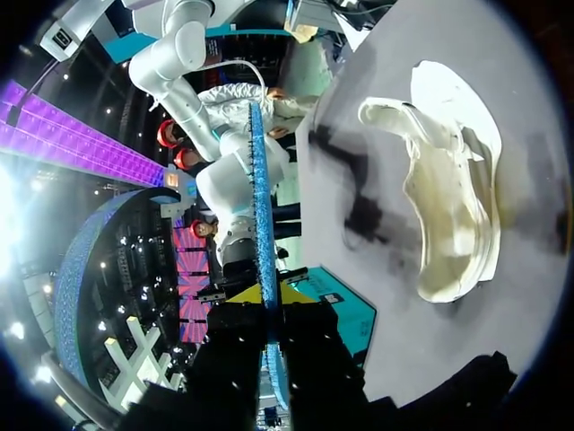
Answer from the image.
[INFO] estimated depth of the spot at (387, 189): 32 centimetres
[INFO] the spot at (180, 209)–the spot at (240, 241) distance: 695 centimetres
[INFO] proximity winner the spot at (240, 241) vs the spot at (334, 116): the spot at (240, 241)
